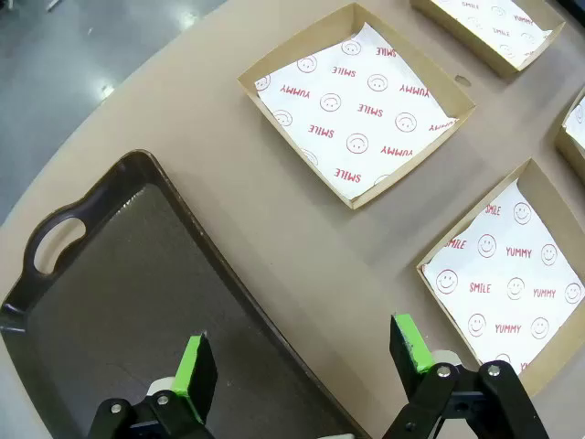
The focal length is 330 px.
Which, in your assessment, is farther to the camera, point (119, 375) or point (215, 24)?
point (215, 24)

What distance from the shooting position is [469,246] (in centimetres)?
23.1

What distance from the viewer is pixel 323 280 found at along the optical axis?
0.796 feet

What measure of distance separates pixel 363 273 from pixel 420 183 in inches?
3.30

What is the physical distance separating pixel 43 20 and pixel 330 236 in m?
2.125

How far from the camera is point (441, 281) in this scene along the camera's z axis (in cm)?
23.0

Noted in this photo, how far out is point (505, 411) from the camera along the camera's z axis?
0.068 meters

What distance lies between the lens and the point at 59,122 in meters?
1.043

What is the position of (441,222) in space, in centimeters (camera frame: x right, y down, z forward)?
(11.4, -0.1, 23.7)

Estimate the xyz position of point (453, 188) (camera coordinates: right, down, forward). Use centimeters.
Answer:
(12.8, -2.8, 24.0)

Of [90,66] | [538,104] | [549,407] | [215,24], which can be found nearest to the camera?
[549,407]

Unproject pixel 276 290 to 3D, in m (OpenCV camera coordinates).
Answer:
(-0.012, 0.050, 0.246)

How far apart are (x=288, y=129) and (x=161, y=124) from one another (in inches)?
4.80

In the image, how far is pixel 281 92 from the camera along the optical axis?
0.872 ft

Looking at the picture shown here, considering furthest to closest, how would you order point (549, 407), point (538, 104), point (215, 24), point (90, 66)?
point (90, 66)
point (215, 24)
point (538, 104)
point (549, 407)

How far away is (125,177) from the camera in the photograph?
269mm

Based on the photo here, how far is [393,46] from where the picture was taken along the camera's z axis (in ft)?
0.848

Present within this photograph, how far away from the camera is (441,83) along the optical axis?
9.43 inches

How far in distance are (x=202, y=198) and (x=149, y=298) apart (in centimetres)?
9.6

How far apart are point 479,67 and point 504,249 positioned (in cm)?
16.9

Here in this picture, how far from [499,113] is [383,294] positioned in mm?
191

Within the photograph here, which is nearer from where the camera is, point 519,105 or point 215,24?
point 519,105
